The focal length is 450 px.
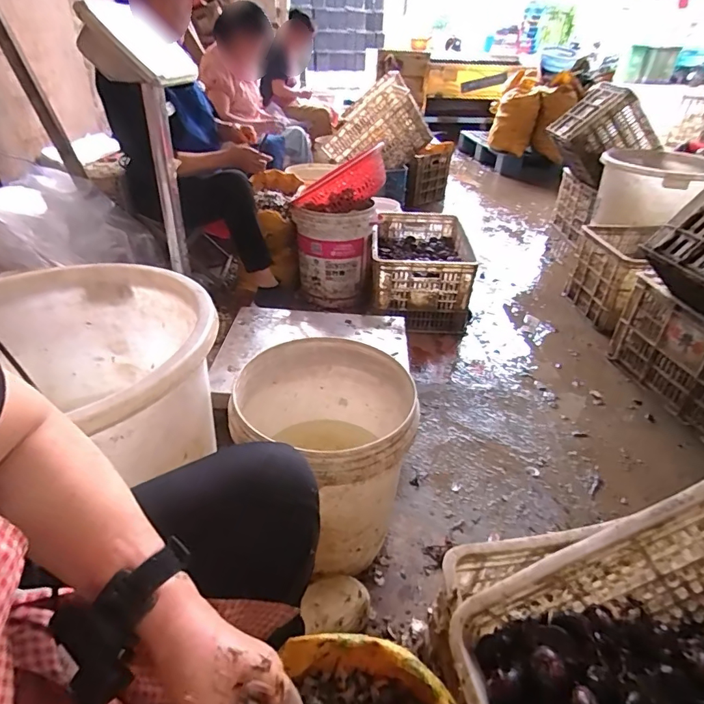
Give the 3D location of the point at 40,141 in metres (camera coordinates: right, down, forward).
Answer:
(-1.082, -0.730, 1.555)

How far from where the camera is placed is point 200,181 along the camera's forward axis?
57.40 inches

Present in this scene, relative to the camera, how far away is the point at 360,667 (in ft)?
1.62

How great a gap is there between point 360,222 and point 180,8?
798 millimetres

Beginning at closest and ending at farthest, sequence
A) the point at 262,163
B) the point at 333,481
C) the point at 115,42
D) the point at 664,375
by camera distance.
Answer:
the point at 333,481 → the point at 115,42 → the point at 664,375 → the point at 262,163

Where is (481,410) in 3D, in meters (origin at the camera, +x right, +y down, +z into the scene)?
(0.371, 0.166, 1.281)

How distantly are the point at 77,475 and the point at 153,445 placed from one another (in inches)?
10.48

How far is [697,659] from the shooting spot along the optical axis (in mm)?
481

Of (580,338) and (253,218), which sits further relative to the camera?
(580,338)

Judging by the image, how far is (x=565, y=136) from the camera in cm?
206.2

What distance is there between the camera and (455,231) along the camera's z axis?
6.038 ft

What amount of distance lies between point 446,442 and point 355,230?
0.81m

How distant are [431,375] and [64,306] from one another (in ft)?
3.21

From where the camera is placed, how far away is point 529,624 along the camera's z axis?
471 mm

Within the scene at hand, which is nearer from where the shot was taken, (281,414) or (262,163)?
(281,414)

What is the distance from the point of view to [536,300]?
1.88m

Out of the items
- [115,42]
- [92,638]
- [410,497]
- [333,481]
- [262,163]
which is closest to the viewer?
[92,638]

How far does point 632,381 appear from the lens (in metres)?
1.42

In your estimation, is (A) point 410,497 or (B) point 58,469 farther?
(A) point 410,497

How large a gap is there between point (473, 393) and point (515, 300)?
0.76 meters

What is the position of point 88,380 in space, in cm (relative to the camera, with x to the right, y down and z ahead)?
(-51.7, 5.7, 88.0)

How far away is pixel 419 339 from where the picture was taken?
159.8cm

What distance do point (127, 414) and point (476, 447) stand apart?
885 millimetres
